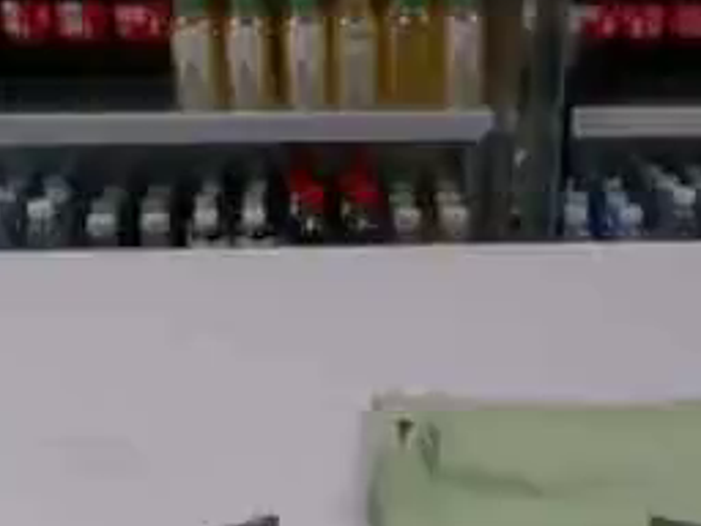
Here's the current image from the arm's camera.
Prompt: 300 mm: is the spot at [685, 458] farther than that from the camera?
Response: yes

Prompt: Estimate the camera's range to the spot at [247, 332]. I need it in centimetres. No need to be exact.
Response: Looks like 47 cm.

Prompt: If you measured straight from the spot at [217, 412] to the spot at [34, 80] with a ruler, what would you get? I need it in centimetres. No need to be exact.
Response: Straight line: 99 cm.

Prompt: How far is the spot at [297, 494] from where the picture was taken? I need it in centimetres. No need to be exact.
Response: Looks like 34 cm.

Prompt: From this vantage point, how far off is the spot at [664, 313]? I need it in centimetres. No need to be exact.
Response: Approximately 49 cm.

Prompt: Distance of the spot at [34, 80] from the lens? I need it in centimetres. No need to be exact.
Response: The camera is 127 cm from the spot at [34, 80].

